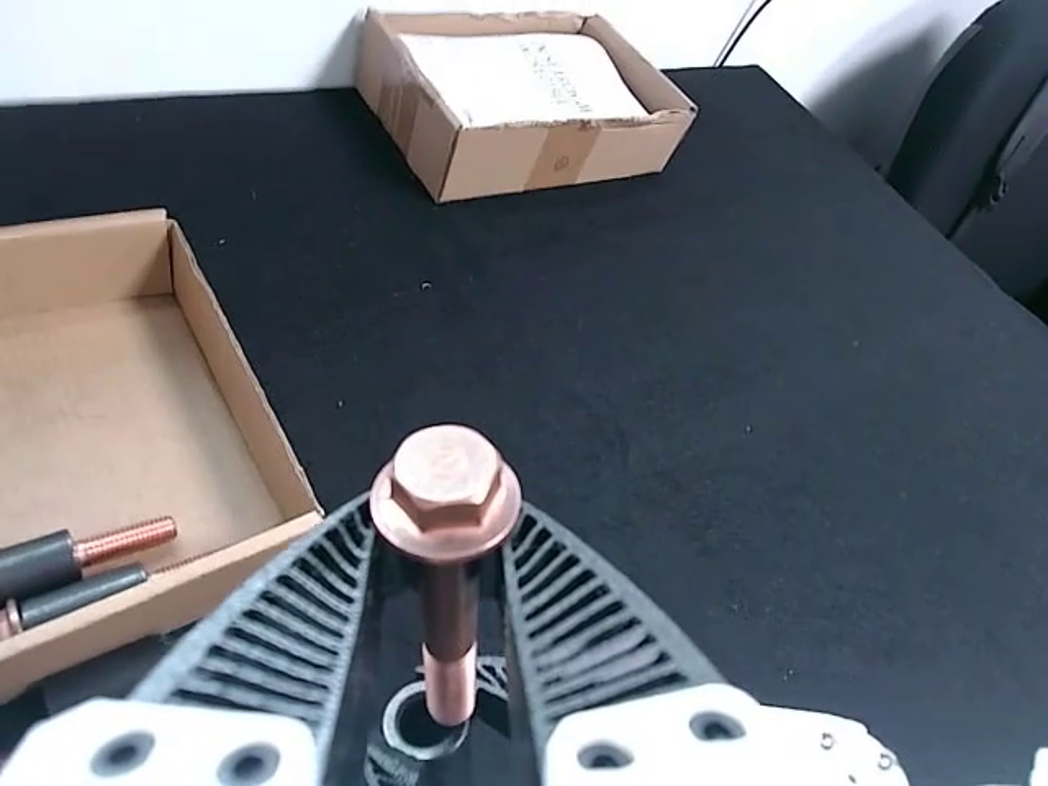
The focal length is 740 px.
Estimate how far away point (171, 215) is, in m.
0.371
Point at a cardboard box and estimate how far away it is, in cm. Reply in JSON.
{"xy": [460, 162], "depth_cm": 41.7}
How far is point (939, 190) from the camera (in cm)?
77.0
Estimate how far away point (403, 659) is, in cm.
26.8
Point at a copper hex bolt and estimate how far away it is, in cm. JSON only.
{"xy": [446, 498], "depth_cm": 10.4}
